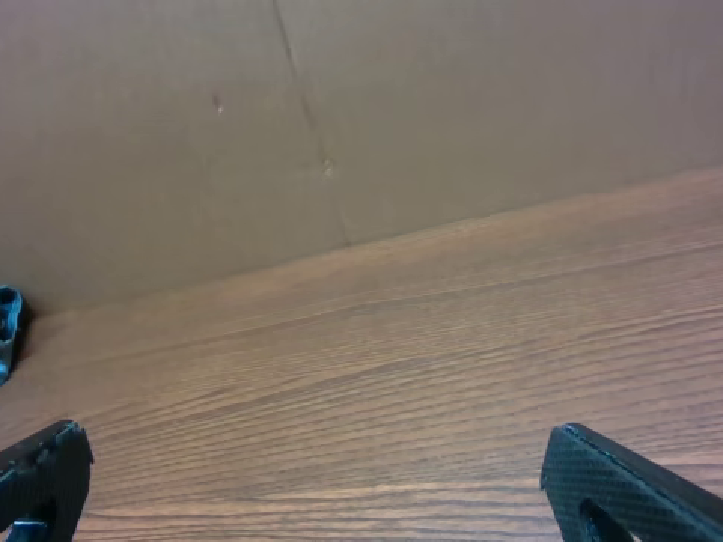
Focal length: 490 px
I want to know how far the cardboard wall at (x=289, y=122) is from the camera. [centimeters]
57.3 cm

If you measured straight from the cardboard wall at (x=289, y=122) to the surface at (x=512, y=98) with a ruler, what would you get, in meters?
0.251 m

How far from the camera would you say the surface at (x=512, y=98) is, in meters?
0.551 m

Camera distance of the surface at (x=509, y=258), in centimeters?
51.7 cm

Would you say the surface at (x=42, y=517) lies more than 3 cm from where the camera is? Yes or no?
yes

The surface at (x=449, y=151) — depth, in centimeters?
58.1 cm

